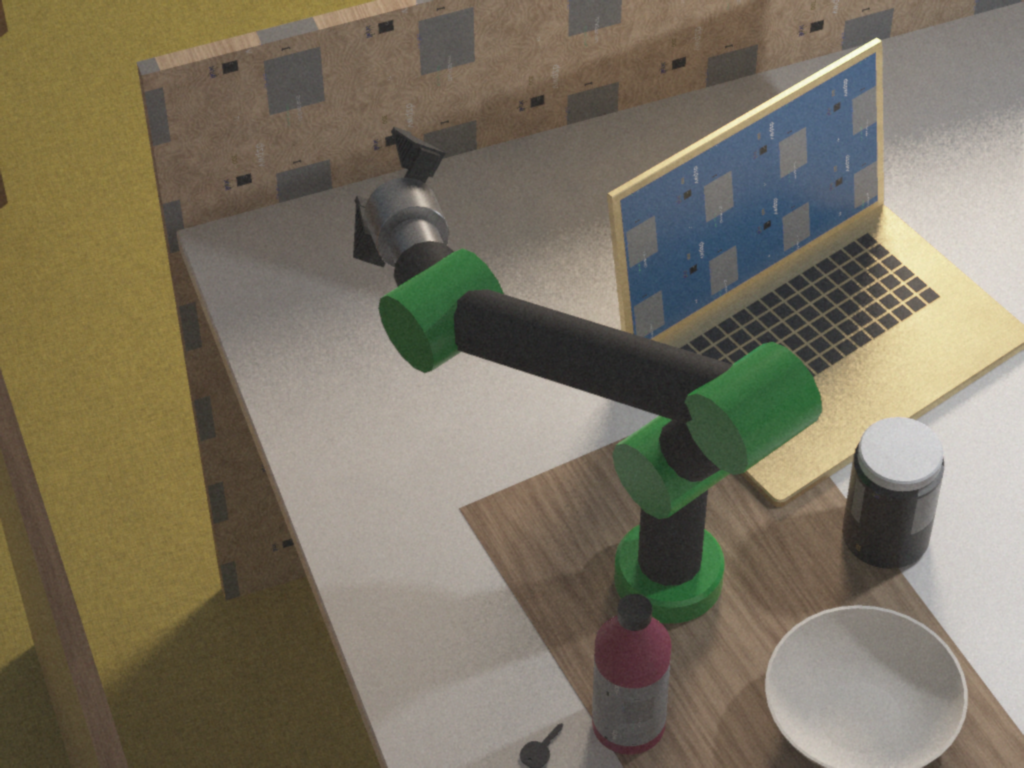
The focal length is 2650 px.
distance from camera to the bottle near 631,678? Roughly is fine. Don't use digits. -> Two hundred thirty centimetres
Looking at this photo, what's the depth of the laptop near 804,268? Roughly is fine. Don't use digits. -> Two hundred seventy-five centimetres
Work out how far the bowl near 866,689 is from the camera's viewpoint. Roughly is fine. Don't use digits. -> Two hundred forty-four centimetres
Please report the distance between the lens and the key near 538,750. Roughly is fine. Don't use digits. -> Two hundred forty-one centimetres
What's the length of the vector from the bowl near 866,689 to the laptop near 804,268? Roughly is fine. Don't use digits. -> Fifty-one centimetres
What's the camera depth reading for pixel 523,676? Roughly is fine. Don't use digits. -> Two hundred forty-six centimetres
